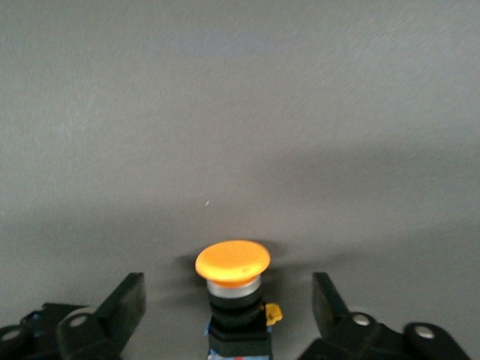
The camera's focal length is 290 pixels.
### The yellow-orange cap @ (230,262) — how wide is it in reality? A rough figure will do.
4 centimeters

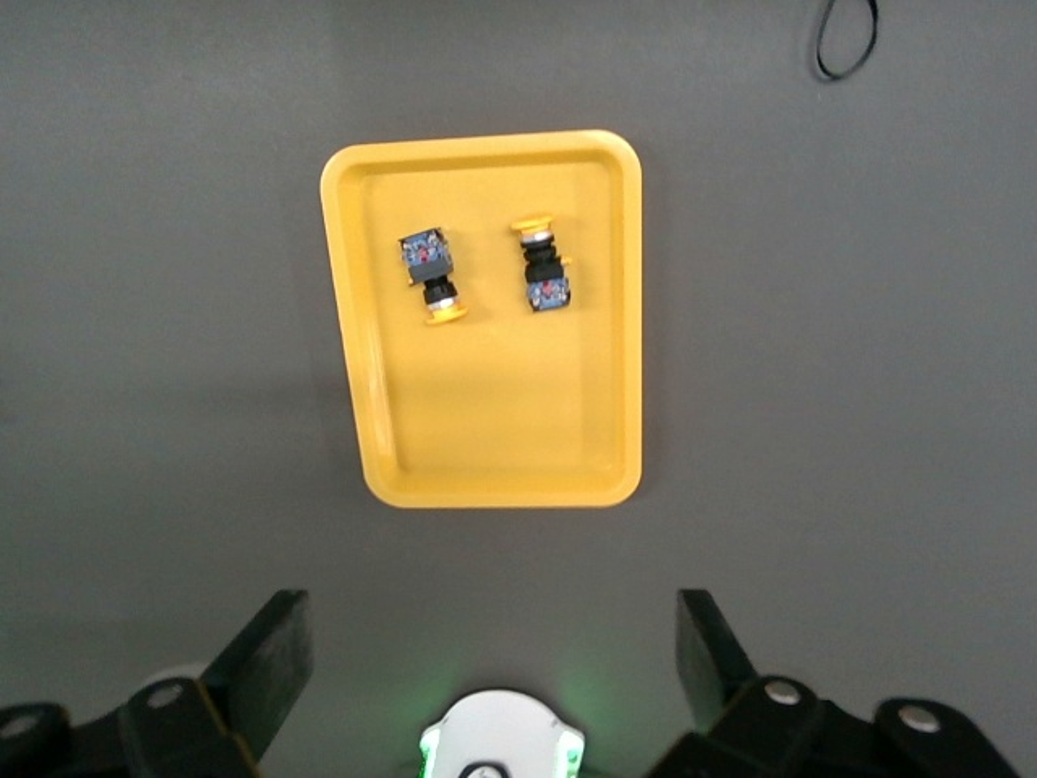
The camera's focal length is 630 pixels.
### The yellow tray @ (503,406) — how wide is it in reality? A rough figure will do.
26 centimeters

